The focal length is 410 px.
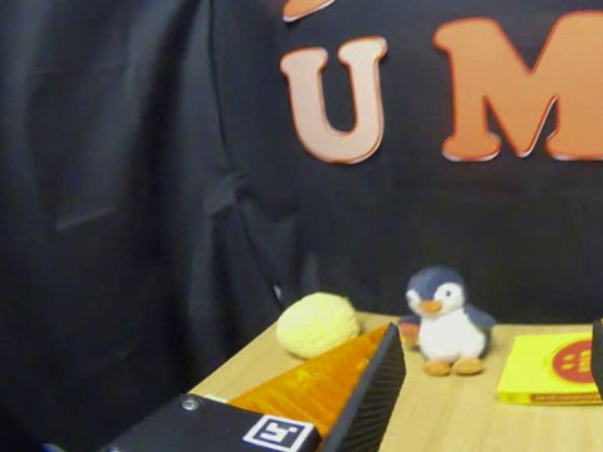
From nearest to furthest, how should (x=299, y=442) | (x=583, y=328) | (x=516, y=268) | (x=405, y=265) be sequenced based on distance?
1. (x=299, y=442)
2. (x=583, y=328)
3. (x=516, y=268)
4. (x=405, y=265)

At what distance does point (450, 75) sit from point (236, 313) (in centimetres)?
103.4

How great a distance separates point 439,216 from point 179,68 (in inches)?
35.13

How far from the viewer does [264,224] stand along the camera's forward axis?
1.270 meters

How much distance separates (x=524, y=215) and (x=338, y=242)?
525 mm

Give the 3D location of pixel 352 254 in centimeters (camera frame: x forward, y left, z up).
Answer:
(110.0, -13.3, -8.5)

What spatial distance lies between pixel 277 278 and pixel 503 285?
28.74 inches

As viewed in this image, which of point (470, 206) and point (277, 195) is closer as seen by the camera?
point (470, 206)

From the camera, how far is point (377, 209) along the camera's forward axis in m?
0.973

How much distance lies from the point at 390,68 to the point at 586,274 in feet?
2.138

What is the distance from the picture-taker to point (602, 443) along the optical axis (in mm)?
388

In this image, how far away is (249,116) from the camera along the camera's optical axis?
3.827ft

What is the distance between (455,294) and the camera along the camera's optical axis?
663mm

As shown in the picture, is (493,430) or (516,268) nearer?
(493,430)

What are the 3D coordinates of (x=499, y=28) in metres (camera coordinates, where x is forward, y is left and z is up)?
(0.613, -0.338, 0.423)

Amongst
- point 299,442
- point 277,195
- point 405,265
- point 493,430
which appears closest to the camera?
point 299,442

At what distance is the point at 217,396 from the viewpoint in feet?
2.503

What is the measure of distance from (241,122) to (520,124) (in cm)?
80.3

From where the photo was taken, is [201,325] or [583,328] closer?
[583,328]

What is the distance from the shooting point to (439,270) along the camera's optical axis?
676 mm

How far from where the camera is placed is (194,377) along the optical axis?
1.274 m

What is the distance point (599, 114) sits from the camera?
0.549 m

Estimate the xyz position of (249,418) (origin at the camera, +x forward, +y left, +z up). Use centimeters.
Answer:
(9.8, 2.0, -5.7)
